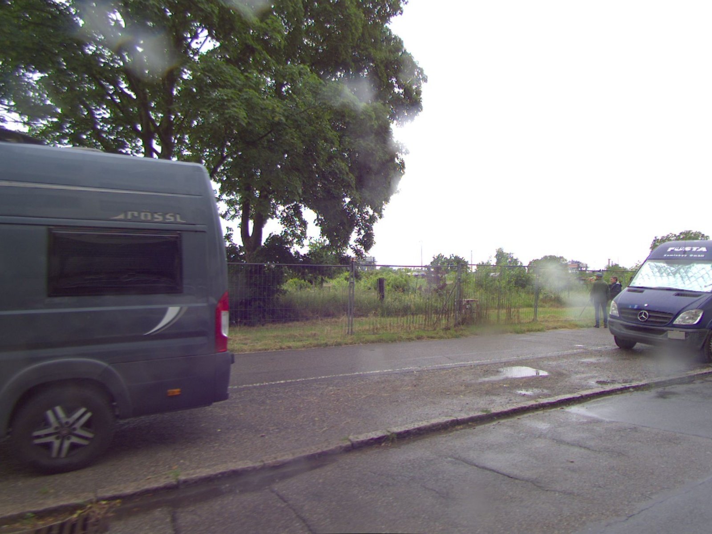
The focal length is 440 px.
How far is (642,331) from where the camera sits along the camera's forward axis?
903cm

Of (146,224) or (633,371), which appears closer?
(146,224)

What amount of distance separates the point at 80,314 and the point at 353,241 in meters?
14.7

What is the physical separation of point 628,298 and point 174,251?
9.38 metres

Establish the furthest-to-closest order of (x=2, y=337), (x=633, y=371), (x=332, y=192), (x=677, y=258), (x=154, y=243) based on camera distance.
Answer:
(x=332, y=192), (x=677, y=258), (x=633, y=371), (x=154, y=243), (x=2, y=337)

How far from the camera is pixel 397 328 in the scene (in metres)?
12.0

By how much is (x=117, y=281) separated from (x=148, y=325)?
46 centimetres

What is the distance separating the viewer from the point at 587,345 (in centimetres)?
1028

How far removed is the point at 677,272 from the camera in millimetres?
9684

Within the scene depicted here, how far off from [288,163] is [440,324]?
6.14 meters

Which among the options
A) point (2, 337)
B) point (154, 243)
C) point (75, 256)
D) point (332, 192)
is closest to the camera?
point (2, 337)

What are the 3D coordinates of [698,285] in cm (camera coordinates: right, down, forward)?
(714, 37, 885)

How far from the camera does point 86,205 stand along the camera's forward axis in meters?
3.86

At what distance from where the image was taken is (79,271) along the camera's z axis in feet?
12.7

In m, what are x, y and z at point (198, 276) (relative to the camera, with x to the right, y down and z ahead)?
(-1.51, 0.09, 4.27)

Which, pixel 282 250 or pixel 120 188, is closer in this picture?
pixel 120 188

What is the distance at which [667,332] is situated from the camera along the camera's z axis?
8664 millimetres

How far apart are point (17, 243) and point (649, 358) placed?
10.5 m

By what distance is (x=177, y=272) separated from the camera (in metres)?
4.16

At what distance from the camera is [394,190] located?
22.2 m

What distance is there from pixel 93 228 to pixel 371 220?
47.3 feet

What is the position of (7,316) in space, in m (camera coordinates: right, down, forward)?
(-2.71, 0.37, 3.53)
